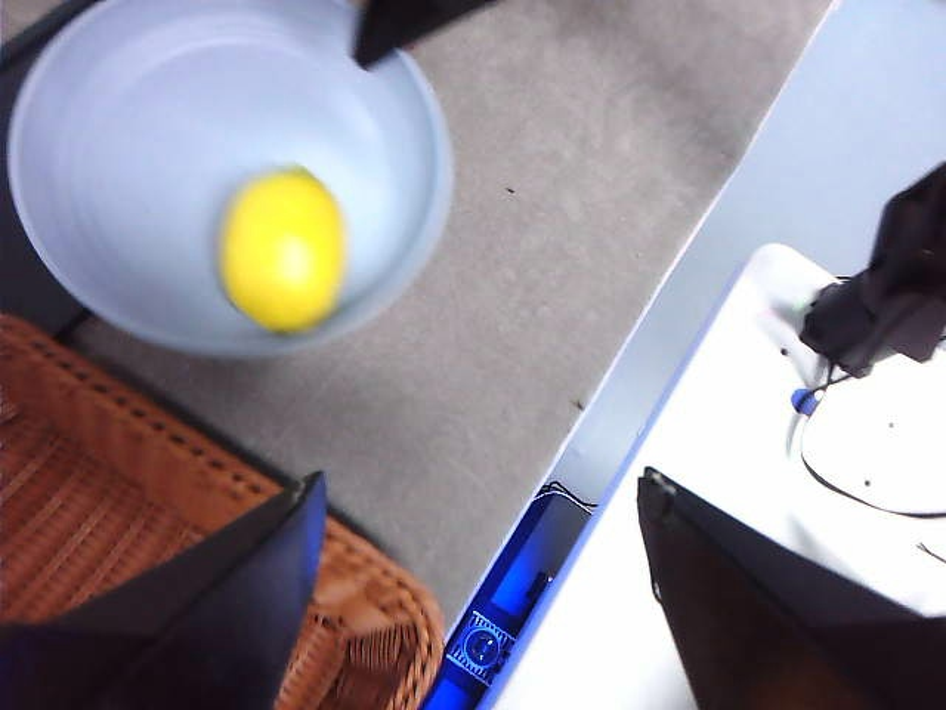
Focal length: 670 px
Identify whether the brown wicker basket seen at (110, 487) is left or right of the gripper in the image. left
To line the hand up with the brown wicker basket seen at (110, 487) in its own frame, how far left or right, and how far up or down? 19.8 cm to the left / 11.9 cm down
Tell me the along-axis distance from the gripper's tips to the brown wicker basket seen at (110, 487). about 19.6 cm
